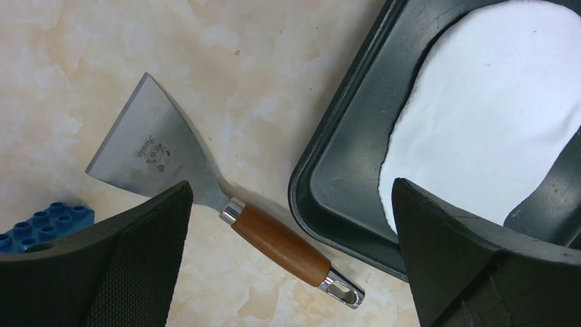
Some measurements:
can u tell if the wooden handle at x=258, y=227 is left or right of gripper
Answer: Pretty sure it's left.
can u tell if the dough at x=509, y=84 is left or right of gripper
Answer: Pretty sure it's right.
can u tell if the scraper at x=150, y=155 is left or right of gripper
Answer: Pretty sure it's left.
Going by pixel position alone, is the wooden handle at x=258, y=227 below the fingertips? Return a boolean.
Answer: True.
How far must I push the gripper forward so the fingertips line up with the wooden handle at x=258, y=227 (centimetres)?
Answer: Close to 2.3 centimetres.
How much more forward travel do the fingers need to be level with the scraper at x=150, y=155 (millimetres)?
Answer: Approx. 66 millimetres.
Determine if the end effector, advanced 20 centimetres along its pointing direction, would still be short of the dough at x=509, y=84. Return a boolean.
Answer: False
